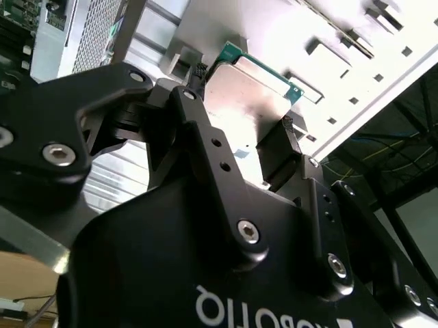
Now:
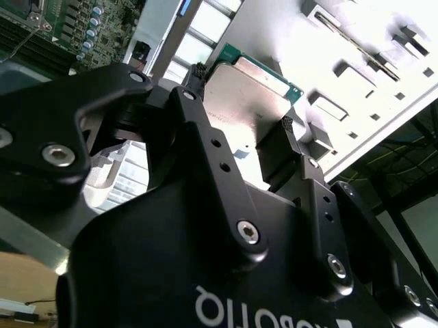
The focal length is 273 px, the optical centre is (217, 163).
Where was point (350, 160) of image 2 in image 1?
[329, 148]
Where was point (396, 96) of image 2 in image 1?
[375, 77]
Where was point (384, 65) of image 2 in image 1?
[356, 41]
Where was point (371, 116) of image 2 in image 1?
[350, 100]
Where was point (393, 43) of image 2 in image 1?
[367, 18]
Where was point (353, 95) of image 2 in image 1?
[327, 75]
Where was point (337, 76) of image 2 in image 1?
[308, 54]
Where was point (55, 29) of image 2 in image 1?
[5, 2]
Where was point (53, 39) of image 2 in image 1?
[5, 13]
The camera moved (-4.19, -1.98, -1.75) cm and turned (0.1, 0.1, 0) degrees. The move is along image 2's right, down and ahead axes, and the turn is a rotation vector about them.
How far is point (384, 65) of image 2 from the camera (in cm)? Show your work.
Same point in image 1: (356, 41)
Lens distortion: small
Without the rotation = (356, 41) rotated by (-0.1, -0.1, 0) degrees = (355, 42)
Disparity in x = 355 - 384 = -29 px
Pixels from centre = 355 - 217 = 138 px
Depth = (focal length * move right - pixels from centre * move ahead) / disparity = (273 * (-4.19) - 138 * (-1.75)) / (-29) = (-1143.87 - (-241.5)) / (-29) = -902.37 / (-29) = 31.1 cm
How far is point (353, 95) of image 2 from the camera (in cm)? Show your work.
Same point in image 1: (327, 75)
Lens distortion: small
Without the rotation = (327, 75) rotated by (-0.1, -0.1, 0) degrees = (326, 76)
Disparity in x = 326 - 353 = -27 px
Pixels from centre = 326 - 217 = 109 px
Depth = (focal length * move right - pixels from centre * move ahead) / disparity = (273 * (-4.19) - 109 * (-1.75)) / (-27) = (-1143.87 - (-190.75)) / (-27) = -953.12 / (-27) = 35.3 cm
